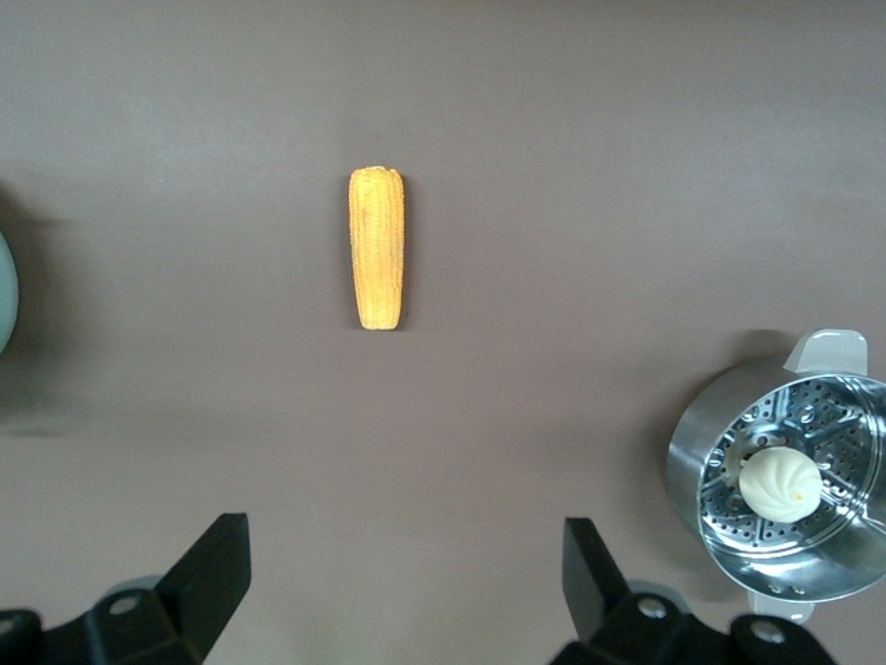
- Find the left/right offset of the corn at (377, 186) relative to the tips of the gripper.
1. 4.9 cm to the left
2. 4.9 cm to the right
- 1.
- Vertically, in the tool's frame, how far is it from the tool tip's line to the corn?
1. 15.7 cm down
2. 15.7 cm up
- 2.
- What's the forward offset of the corn from the fingertips along the tool axis?
1. 34.8 cm
2. 131.1 cm
3. 67.5 cm
- 1.
